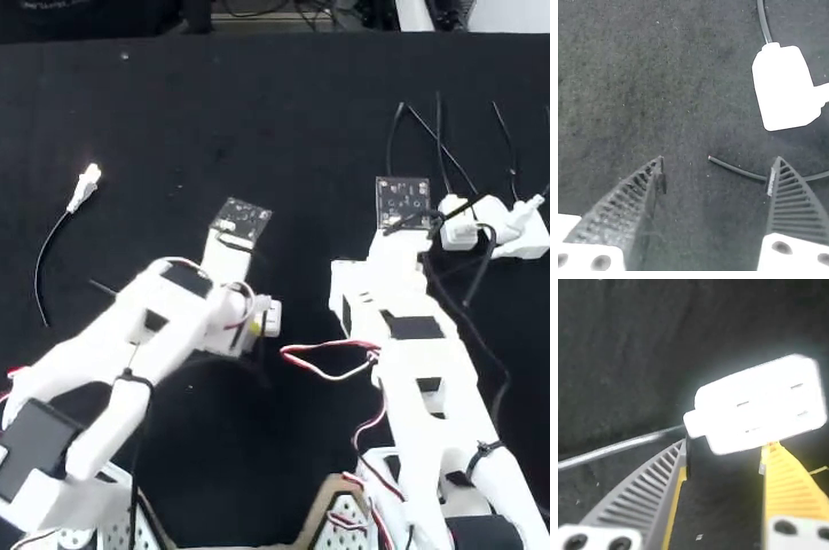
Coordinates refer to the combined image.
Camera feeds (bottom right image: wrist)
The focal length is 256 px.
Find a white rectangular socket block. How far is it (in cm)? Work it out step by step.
Pixel: (761, 406)
Edges: (687, 429), (821, 386)
Apparent span = sqrt((821 - 687)**2 + (429 - 386)**2) = 141 px
True span ~ 5.8 cm
Distance from the camera = focal length * true span / apparent span = 256 * 5.8 / 141 = 10.5 cm
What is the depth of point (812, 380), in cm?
9.9
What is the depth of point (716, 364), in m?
0.120
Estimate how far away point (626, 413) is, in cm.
12.4
